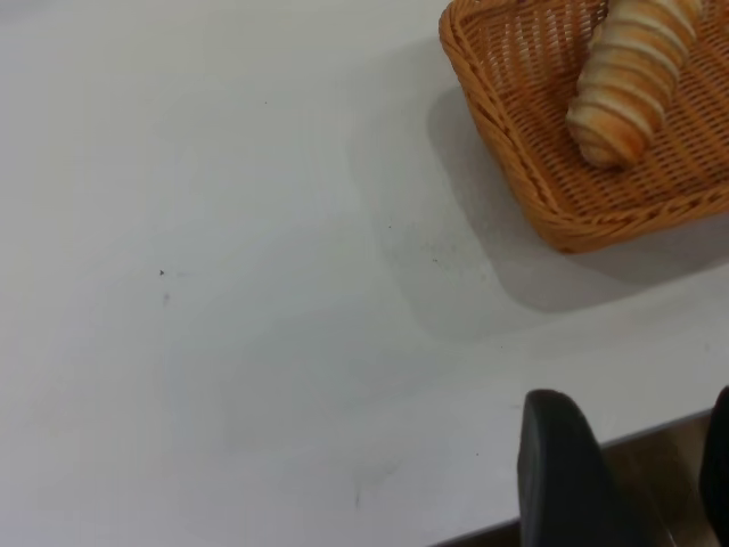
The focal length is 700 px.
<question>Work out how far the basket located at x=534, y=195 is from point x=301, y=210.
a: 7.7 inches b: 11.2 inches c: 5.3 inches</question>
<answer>a</answer>
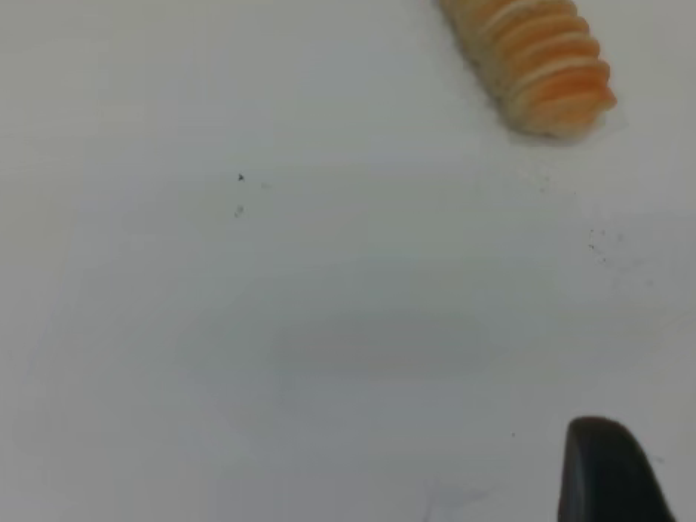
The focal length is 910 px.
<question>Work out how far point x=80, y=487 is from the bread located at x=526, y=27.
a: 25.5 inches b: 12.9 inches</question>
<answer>b</answer>
